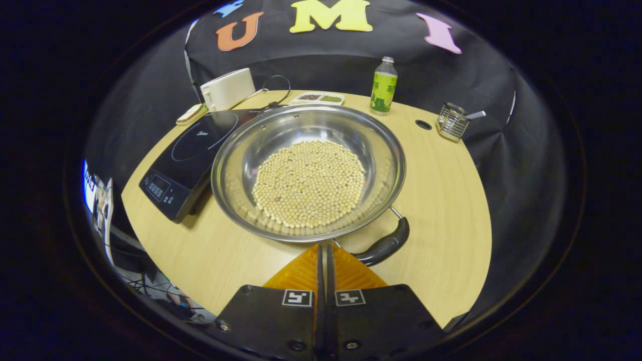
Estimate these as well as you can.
Judging from the image, how far is point <343, 143> from point <363, 85>? (in inches)
=> 18.9 inches
Point <268, 135> from point <401, 87>, distance? (in inches)
=> 23.2 inches
Tell me how far into the scene point <401, 87> sits, measured from the camera. (in inches)
=> 19.2 inches
Does point <261, 129> lie farther from the camera than point <228, 178>? Yes or no?
=> yes
Distance of point <268, 135> from the lens? (in inches)
=> 11.0 inches
